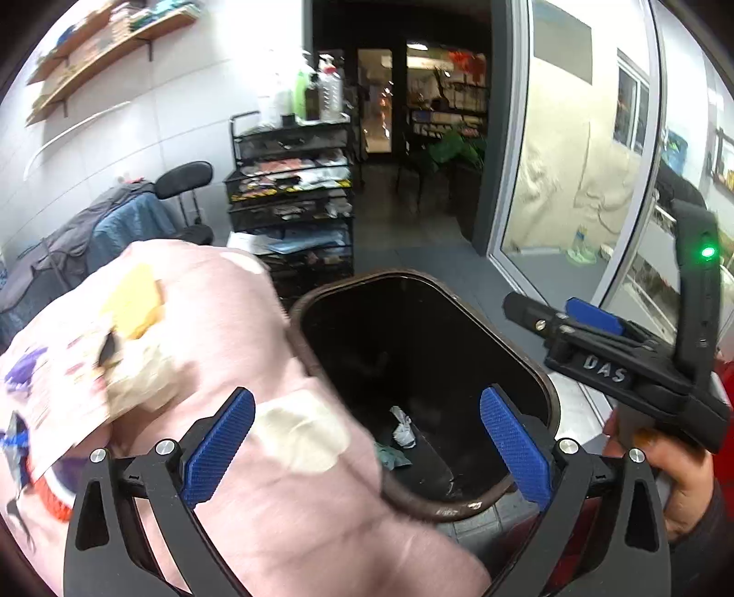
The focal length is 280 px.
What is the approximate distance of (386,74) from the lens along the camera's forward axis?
298.7 cm

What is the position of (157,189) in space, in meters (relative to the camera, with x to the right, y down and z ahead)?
(-0.978, -0.549, 0.945)

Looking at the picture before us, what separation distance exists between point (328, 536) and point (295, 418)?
0.264 ft

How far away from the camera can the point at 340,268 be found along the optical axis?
82.0cm

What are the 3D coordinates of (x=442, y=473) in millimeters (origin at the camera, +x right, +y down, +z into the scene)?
(138, 308, 452)

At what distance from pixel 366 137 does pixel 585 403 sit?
4051 millimetres

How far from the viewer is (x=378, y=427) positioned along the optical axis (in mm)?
520

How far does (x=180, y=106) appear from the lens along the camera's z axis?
819 millimetres

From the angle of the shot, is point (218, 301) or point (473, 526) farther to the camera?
point (473, 526)

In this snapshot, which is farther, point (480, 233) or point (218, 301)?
point (480, 233)

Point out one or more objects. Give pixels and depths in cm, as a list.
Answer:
- pink spotted blanket (220, 322): 24.0 cm
- wadded teal scrap (390, 457): 45.3 cm

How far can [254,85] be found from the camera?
0.862 meters

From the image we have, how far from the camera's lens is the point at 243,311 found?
0.883 feet

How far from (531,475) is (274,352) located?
23.5 centimetres

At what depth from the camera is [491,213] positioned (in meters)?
1.473

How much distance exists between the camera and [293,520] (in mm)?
120

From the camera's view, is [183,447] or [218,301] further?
[218,301]

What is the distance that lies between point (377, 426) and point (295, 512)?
0.418 metres
